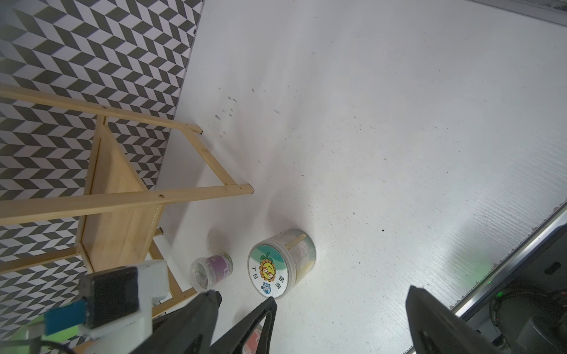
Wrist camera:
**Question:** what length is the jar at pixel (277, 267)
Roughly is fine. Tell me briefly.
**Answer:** Lengthwise, the jar at pixel (277, 267) comes in at around 112 mm.

